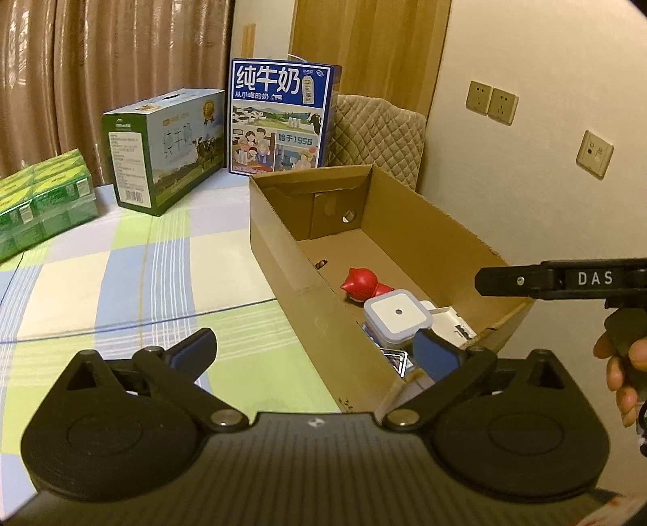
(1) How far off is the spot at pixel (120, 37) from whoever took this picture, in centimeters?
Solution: 85.8
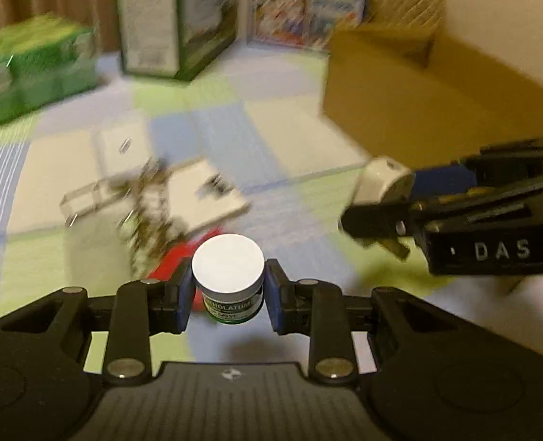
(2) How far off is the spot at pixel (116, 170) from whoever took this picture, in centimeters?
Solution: 31.3
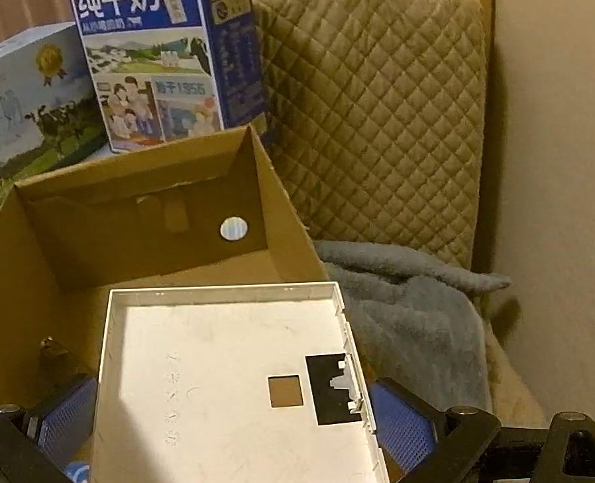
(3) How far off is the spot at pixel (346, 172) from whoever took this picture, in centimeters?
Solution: 74.9
